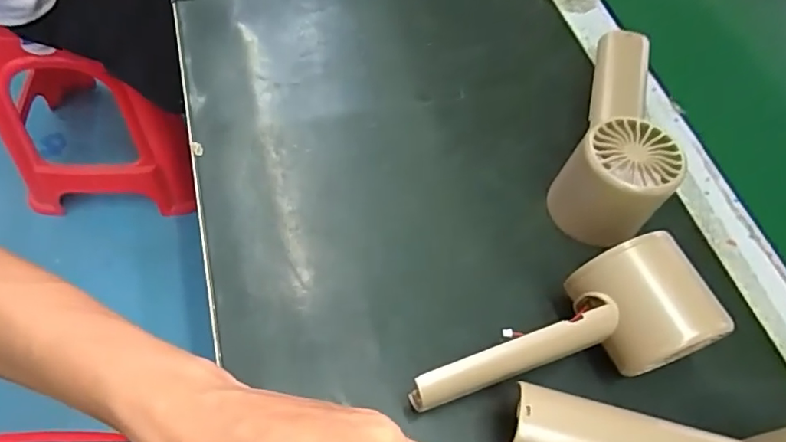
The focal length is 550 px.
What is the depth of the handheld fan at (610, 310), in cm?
27.7
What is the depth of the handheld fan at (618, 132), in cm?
34.6
